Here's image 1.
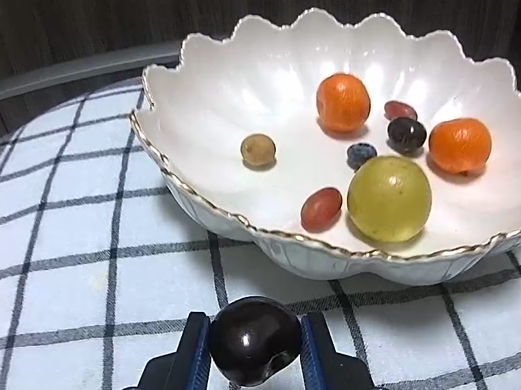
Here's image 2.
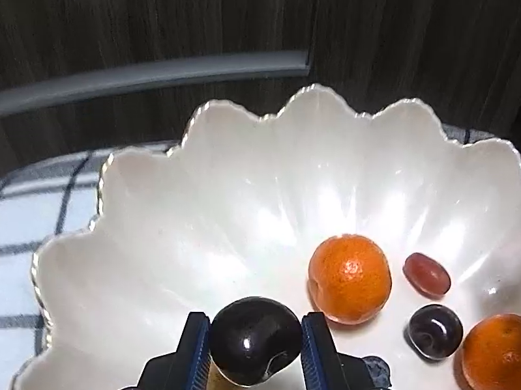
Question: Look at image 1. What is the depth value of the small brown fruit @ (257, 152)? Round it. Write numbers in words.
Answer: twenty-six centimetres

